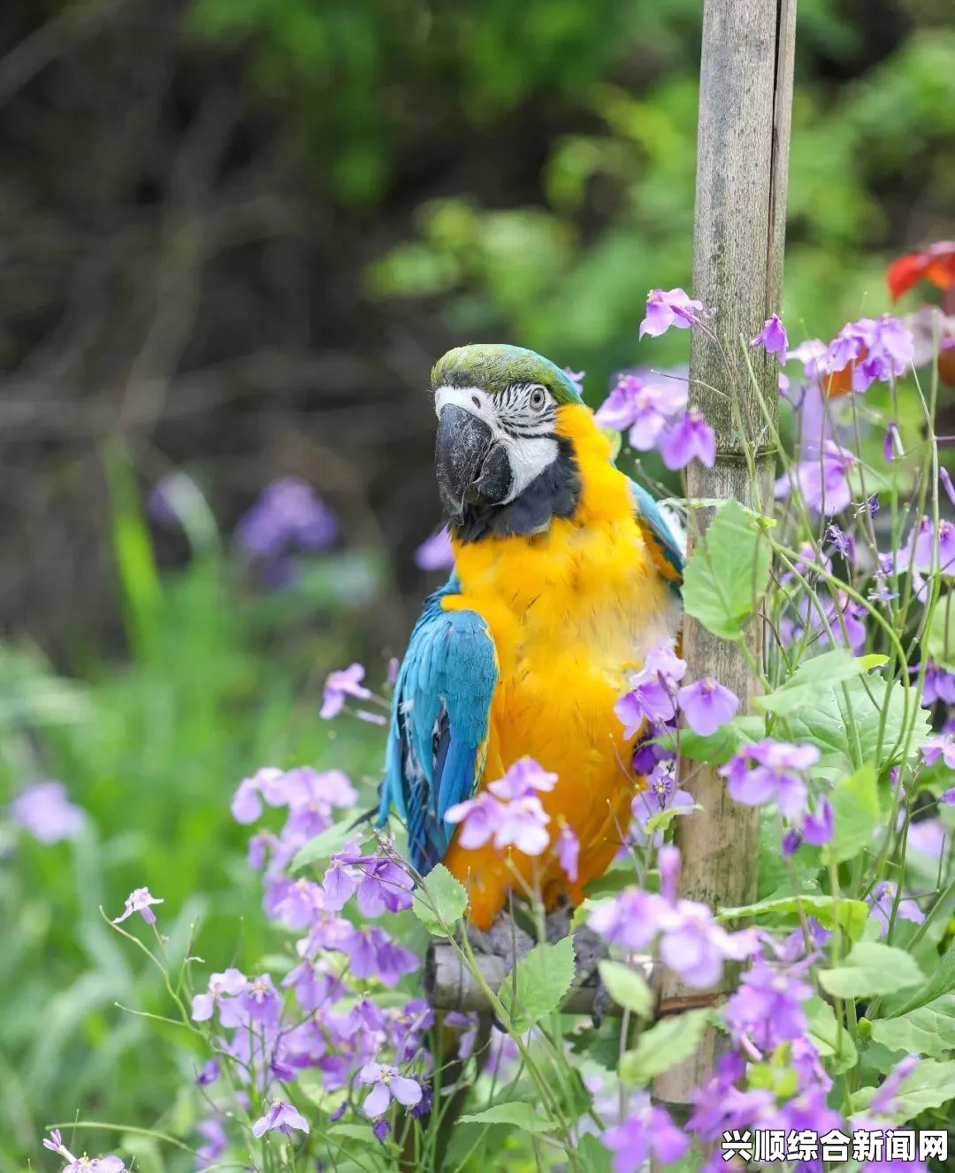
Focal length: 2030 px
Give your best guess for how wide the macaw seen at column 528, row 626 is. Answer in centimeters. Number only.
16.3
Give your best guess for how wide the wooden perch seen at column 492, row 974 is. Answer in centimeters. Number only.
3.3
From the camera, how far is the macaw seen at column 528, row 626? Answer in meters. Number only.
1.307
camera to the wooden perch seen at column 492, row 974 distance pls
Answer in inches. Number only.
49.4
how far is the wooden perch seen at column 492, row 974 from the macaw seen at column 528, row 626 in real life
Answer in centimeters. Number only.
22.1
